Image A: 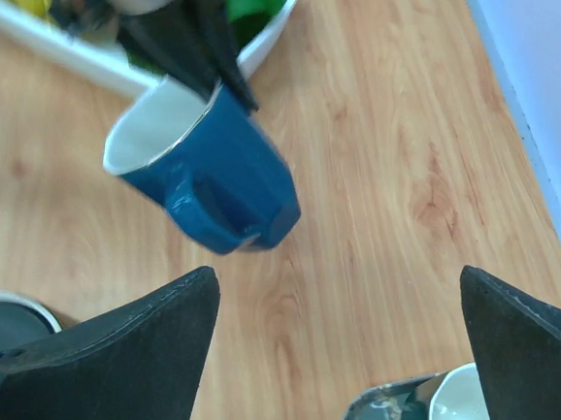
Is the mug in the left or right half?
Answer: left
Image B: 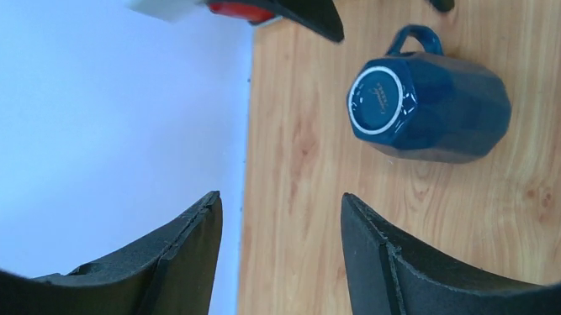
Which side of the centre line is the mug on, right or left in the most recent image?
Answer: right
